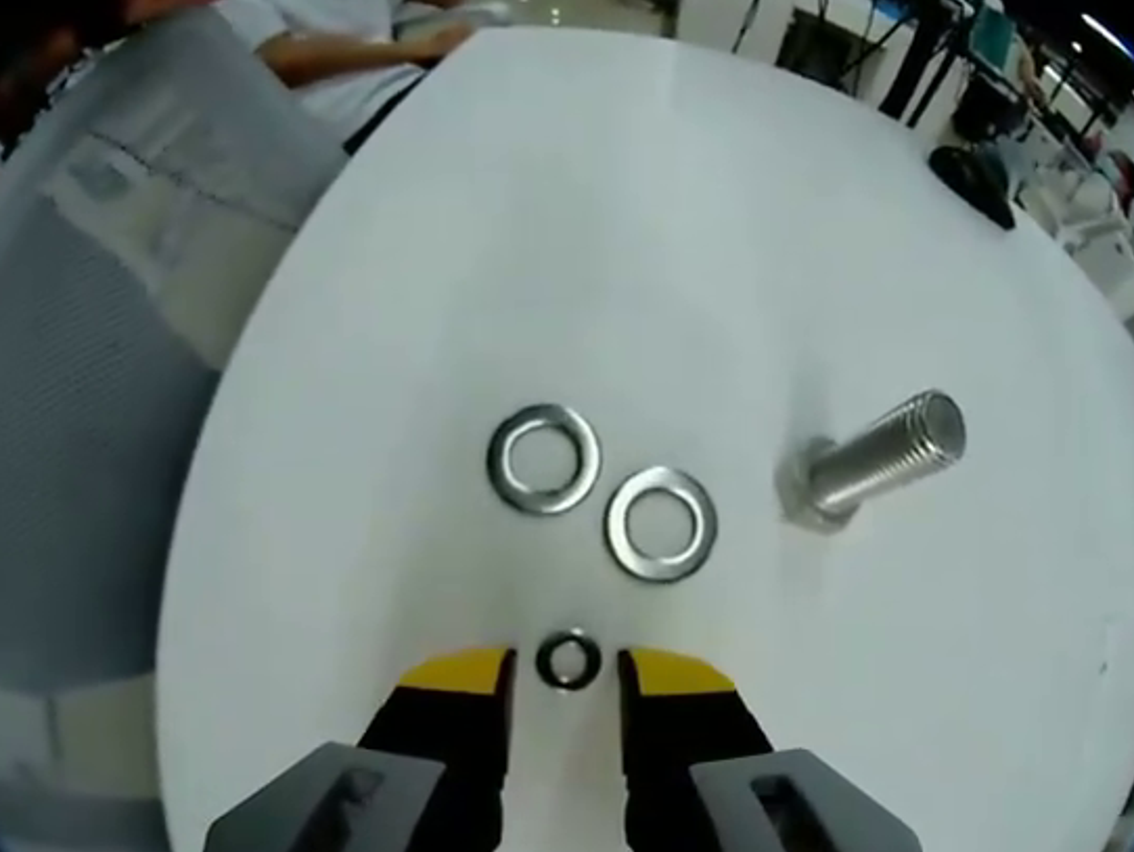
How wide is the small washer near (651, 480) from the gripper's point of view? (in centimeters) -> 3.4 centimeters
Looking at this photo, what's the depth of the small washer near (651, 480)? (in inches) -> 5.3 inches
